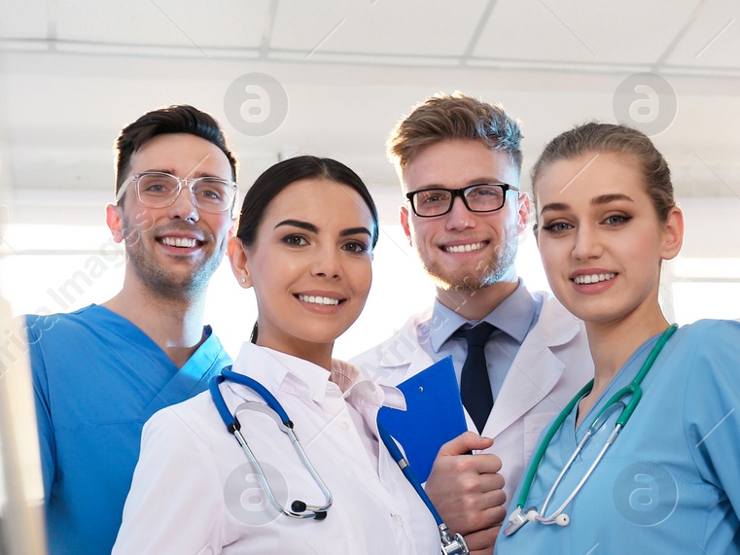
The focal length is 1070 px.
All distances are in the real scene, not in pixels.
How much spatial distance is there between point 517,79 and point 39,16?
1.94 m

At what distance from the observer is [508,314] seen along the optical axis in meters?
1.81

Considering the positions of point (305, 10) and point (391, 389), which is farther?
point (305, 10)

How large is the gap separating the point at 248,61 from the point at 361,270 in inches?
131

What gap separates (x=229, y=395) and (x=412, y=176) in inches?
29.8

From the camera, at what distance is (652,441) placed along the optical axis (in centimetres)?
113

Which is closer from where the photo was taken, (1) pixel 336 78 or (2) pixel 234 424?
(2) pixel 234 424

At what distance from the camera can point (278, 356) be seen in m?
1.25

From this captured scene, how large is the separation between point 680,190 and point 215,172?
155 inches

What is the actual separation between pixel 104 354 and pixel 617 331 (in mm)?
811

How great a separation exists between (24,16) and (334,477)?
343 cm

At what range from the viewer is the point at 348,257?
133 centimetres

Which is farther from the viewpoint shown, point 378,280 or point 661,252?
point 378,280

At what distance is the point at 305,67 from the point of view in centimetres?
452

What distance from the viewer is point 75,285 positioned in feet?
12.9

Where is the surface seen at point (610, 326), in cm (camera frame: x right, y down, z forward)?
(30, 6, 131)

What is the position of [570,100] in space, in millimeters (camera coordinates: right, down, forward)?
(889, -783, 4702)

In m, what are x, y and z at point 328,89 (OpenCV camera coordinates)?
(-0.17, -0.79, 4.55)

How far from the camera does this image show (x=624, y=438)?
1.16 m

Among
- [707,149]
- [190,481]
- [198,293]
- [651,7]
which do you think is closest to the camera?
[190,481]

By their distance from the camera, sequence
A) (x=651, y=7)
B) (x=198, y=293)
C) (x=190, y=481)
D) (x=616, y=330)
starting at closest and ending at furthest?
(x=190, y=481) → (x=616, y=330) → (x=198, y=293) → (x=651, y=7)

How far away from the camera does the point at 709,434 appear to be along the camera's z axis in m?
1.09

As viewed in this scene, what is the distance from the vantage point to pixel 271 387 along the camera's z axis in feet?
4.02
